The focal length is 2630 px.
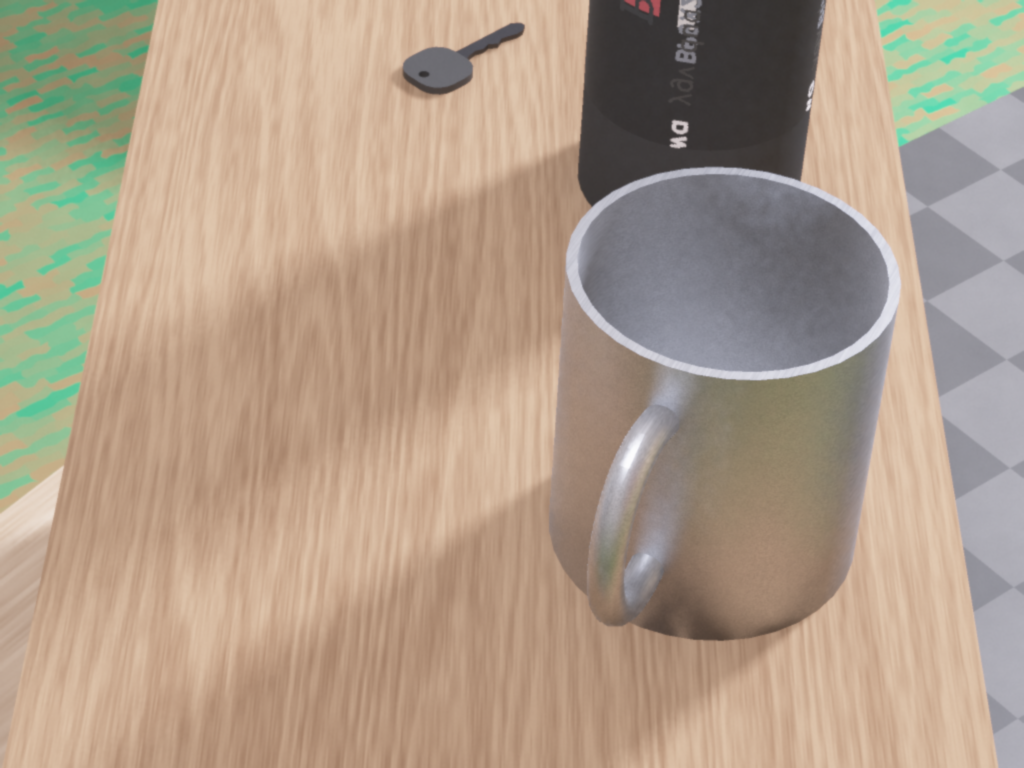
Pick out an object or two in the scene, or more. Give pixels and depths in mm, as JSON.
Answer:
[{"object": "mug", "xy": [713, 437], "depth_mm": 686}]

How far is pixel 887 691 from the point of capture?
0.726 m

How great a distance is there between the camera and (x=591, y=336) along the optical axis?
0.691m

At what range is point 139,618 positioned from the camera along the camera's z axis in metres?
0.735

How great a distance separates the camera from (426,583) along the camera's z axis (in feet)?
2.460

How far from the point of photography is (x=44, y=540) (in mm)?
1137

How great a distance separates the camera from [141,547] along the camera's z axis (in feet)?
2.480

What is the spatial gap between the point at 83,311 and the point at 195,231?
1721 mm

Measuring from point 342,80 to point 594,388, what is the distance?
26.9 cm

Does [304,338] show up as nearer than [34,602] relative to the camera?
Yes

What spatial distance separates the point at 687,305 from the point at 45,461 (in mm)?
1702

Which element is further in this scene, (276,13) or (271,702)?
(276,13)

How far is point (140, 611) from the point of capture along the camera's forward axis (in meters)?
0.737

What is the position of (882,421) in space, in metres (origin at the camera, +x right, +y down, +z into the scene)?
(0.114, 0.012, 0.808)

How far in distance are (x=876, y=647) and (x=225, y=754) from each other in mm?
184

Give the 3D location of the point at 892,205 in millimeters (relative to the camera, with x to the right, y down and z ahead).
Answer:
(129, -60, 890)

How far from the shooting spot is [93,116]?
9.170ft

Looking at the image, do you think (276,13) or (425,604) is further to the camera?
(276,13)
